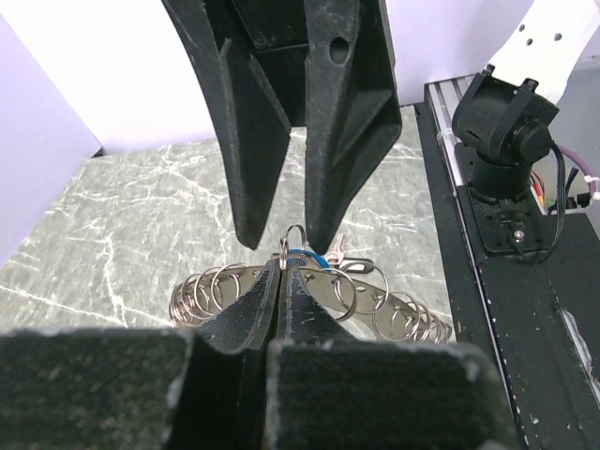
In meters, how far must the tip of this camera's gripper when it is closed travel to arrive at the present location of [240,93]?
0.077

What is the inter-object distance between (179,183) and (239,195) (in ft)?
1.757

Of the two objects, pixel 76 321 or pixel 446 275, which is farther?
pixel 76 321

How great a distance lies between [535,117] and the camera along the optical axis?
349 millimetres

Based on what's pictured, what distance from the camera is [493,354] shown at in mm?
345

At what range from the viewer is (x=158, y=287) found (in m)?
0.503

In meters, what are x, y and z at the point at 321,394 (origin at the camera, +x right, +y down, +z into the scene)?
(0.002, 0.014, 0.030)

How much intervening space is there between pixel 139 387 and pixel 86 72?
850 mm

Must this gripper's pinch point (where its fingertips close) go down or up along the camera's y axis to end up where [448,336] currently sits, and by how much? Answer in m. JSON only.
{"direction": "down", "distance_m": 0.087}

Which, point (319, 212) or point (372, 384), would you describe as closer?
point (372, 384)

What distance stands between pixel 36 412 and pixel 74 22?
80.7cm

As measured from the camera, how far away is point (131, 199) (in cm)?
66.3

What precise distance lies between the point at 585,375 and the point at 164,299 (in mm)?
459

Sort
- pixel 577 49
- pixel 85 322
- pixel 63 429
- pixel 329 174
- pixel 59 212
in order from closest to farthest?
pixel 63 429 < pixel 329 174 < pixel 577 49 < pixel 85 322 < pixel 59 212

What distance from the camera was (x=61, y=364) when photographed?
0.032 metres

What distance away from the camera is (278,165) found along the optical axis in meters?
0.188

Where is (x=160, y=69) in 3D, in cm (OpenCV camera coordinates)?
(-26.1, -29.8, 69.0)

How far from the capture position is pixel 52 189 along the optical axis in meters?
0.734

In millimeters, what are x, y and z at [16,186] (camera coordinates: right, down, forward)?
(-517, -76, 665)

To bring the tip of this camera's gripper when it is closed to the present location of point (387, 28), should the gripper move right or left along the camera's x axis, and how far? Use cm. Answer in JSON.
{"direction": "right", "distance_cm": 4.1}

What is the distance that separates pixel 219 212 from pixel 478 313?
1.264ft

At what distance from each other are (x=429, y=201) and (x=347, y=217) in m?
0.110

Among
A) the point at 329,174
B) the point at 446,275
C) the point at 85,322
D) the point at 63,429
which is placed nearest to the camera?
the point at 63,429

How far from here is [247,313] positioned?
0.092 meters

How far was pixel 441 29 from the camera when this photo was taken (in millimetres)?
597

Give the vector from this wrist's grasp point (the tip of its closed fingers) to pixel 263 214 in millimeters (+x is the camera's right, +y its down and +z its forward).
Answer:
(-11, -24, 29)
